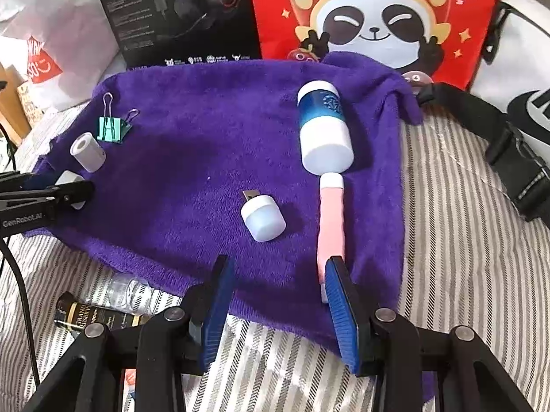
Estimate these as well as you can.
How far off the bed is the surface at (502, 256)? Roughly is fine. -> 0 cm
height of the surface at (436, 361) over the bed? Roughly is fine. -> 8 cm
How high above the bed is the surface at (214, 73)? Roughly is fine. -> 3 cm
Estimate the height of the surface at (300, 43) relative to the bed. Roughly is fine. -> 5 cm
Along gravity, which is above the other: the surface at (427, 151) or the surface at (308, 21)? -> the surface at (308, 21)
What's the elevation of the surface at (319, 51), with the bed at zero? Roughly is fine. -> 4 cm
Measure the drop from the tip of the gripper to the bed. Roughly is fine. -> 4 cm
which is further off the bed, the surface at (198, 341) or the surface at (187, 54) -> the surface at (198, 341)
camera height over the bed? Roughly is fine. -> 17 cm
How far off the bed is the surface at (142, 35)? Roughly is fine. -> 7 cm
